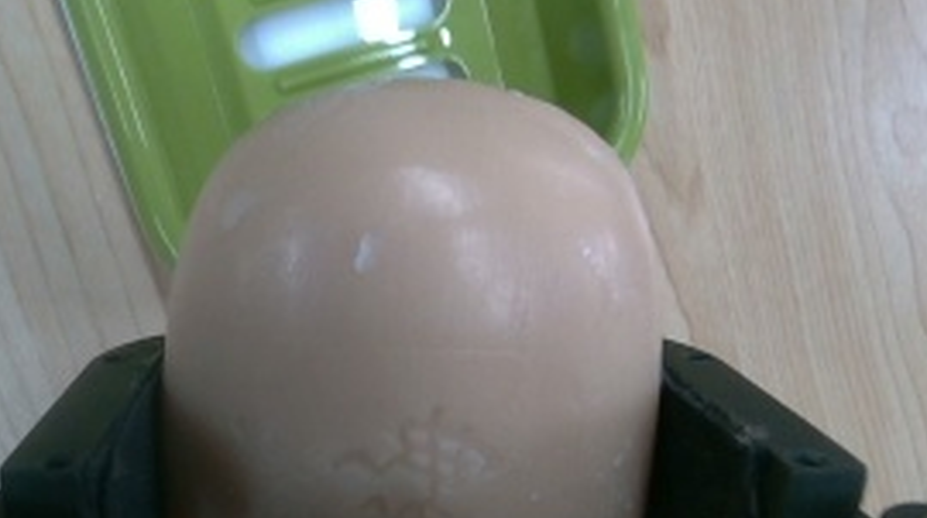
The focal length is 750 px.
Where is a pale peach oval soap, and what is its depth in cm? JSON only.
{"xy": [413, 337], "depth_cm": 7.3}
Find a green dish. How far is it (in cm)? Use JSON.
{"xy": [218, 36], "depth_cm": 14.8}
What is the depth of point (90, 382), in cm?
8.5
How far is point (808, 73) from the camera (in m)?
0.169
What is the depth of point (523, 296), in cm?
7.3
